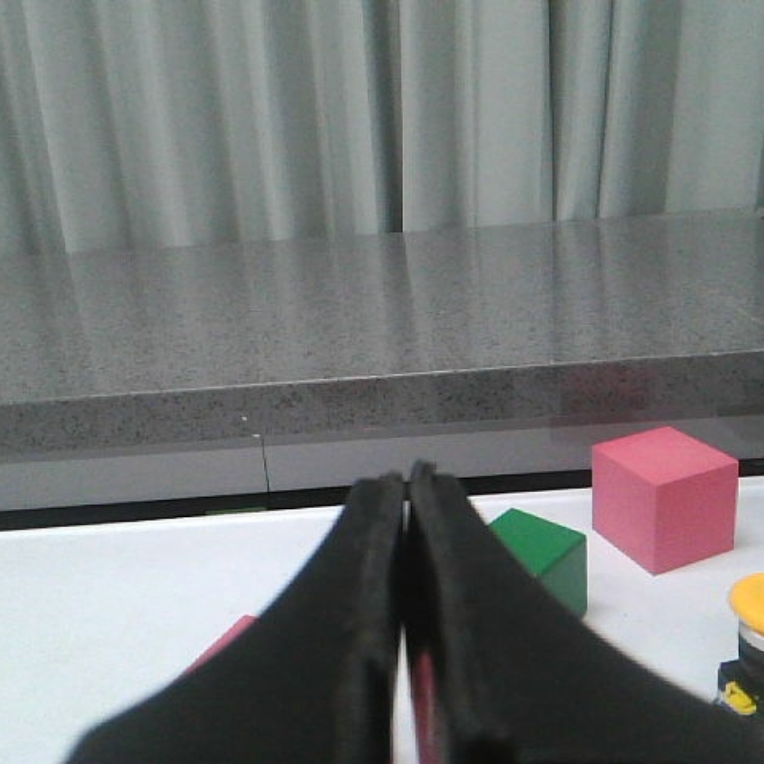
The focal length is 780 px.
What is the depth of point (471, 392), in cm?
54.6
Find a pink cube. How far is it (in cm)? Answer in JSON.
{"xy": [666, 489], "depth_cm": 44.8}
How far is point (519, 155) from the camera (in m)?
1.13
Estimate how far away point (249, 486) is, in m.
0.58
